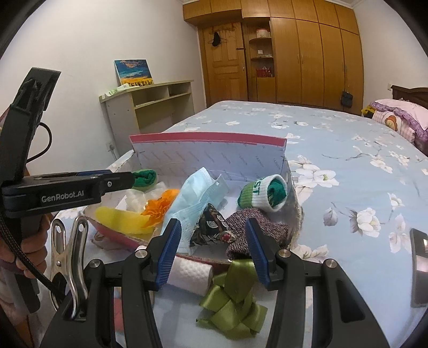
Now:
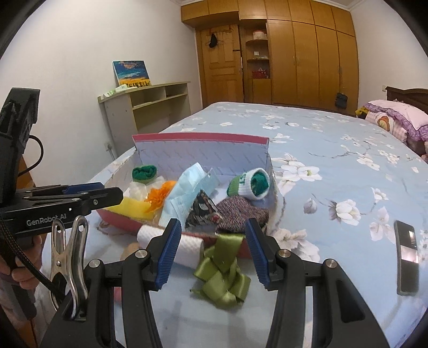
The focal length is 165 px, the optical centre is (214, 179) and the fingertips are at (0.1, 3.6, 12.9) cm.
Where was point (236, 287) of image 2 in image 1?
[250, 318]
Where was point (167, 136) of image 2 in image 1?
[169, 136]
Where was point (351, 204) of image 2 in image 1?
[371, 213]
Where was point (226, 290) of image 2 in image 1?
[239, 321]
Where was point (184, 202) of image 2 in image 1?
[189, 216]
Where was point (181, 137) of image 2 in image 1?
[184, 137]
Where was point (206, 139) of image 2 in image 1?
[213, 139]
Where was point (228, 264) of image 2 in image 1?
[243, 294]
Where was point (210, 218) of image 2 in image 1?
[220, 237]
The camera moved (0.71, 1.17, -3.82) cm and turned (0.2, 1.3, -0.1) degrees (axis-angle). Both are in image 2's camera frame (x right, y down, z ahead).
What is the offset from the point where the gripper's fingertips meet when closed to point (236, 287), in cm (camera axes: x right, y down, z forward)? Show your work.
In image 1: (250, 318)
Lens distortion: too large to triangulate
Depth by eye ≈ 14.4 cm
Right of the camera ≈ 2.3 cm
Down from the camera ≈ 11.2 cm
Offset = (right, down, depth) - fingertips = (2.3, 11.2, 14.4) - (0.1, 3.6, 12.9) = (2.2, 7.6, 1.5) cm
Between the fingers? no
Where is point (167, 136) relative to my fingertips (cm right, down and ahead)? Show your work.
In image 1: (169, 136)
Lens distortion: small
Without the rotation = (169, 136) rotated by (-0.2, -1.3, 0.1) degrees = (165, 136)
Shift in x = 165 - 167 = -2 px, too small to triangulate
Depth by eye ≈ 29.6 cm
Right of the camera ≈ -8.9 cm
Down from the camera ≈ -8.2 cm
Offset = (right, down, depth) - fingertips = (-8.9, -8.2, 29.6) - (0.1, 3.6, 12.9) = (-9.0, -11.8, 16.7) cm
Between the fingers? no
